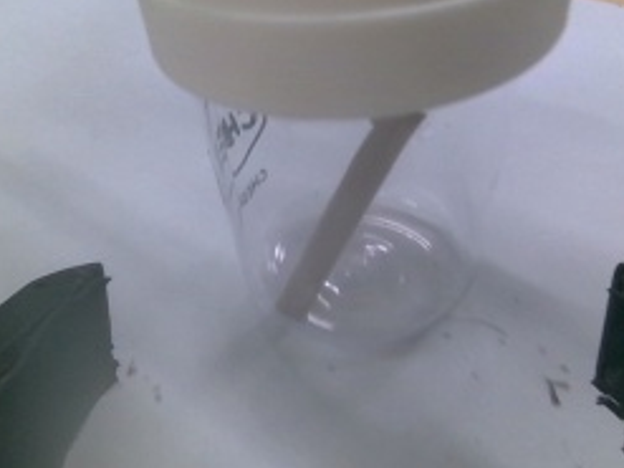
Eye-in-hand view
From where the camera is, is the surface at (193, 132) the more distant one compared to the surface at (233, 282)? Yep.
Looking at this photo, would you say the surface at (516, 135) is nearer to the camera than the surface at (34, 266)? Nope.
How far back from the lens is the surface at (231, 355)? Approx. 15.9 centimeters.
From the camera, how far is the surface at (256, 456)? Approx. 13.7 centimeters.
What's the z-distance of the surface at (246, 423) from the camera? Approx. 14.3 centimeters.
